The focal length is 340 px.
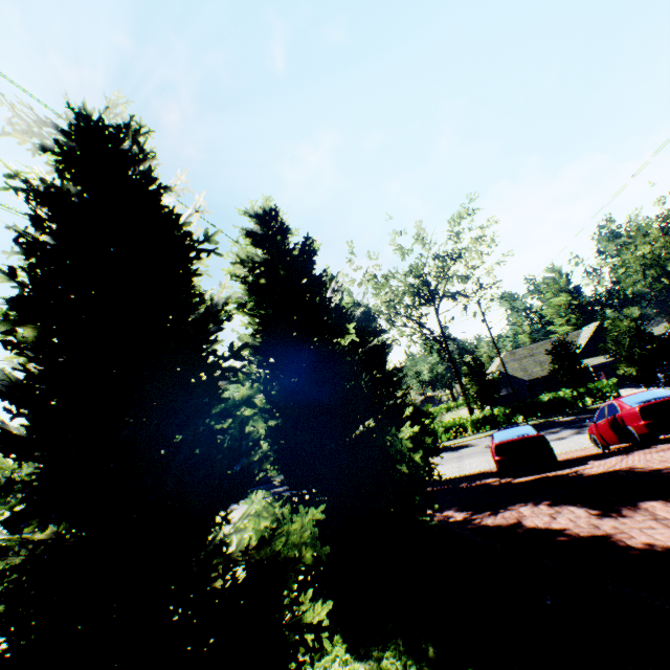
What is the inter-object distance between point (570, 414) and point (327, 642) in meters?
31.6

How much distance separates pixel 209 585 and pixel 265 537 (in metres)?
1.37

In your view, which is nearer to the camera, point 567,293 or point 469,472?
point 469,472

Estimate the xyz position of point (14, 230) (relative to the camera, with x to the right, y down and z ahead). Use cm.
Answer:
(-406, -132, 424)

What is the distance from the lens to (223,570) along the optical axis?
4.52 meters

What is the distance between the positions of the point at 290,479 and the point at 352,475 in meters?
2.11

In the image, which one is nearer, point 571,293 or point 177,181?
point 177,181

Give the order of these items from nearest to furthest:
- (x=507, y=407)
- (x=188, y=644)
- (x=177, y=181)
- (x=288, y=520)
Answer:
(x=188, y=644) → (x=288, y=520) → (x=177, y=181) → (x=507, y=407)

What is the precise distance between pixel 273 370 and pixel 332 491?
3.49 m

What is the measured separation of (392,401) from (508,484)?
5.85 meters

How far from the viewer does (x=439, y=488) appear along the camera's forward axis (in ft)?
45.9

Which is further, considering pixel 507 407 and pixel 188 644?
pixel 507 407

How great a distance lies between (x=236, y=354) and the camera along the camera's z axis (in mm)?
4445

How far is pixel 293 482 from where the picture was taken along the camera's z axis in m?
9.09

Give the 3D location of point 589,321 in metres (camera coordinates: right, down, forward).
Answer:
(52.17, -2.68, 68.56)

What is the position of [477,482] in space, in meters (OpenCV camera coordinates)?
(5.36, 5.51, 12.55)

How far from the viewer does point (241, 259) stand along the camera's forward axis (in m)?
9.57

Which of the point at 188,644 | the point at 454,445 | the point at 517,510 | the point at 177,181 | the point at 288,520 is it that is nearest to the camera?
the point at 188,644

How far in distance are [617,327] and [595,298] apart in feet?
193

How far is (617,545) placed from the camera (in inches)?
197

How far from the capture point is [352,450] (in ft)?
29.1

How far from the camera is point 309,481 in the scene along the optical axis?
29.4 ft

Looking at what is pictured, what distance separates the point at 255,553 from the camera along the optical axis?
167 inches
